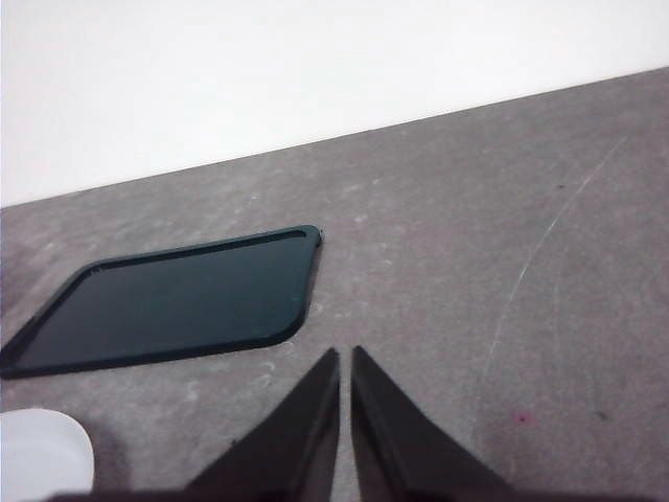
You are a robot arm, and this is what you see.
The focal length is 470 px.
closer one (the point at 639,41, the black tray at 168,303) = the black tray at 168,303
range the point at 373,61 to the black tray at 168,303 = 435 mm
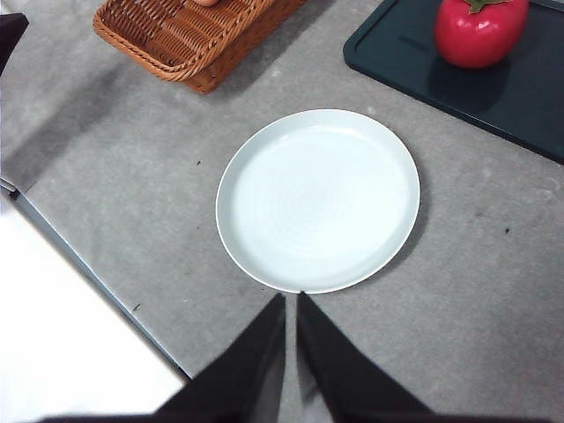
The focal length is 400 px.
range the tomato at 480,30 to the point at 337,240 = 217 mm
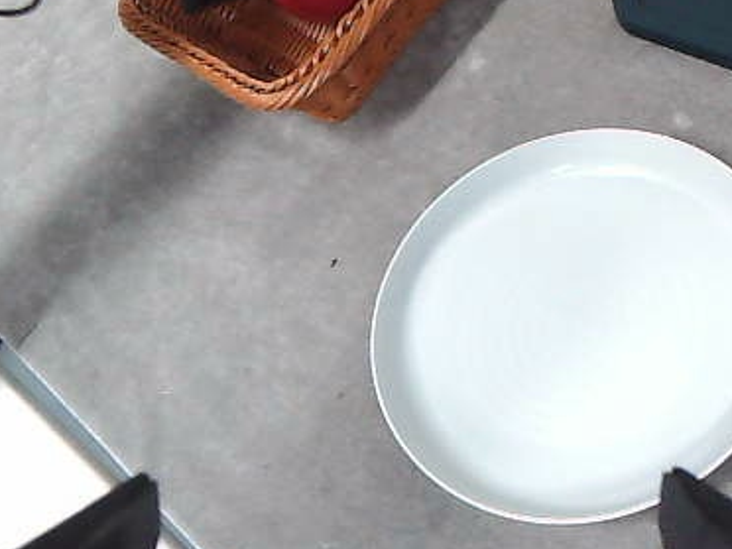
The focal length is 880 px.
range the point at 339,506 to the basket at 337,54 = 225 mm
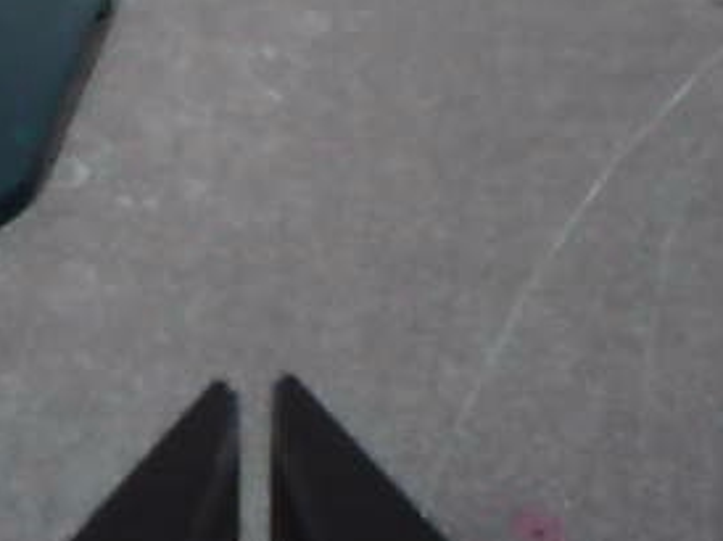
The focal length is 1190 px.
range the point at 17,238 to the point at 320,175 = 90 mm
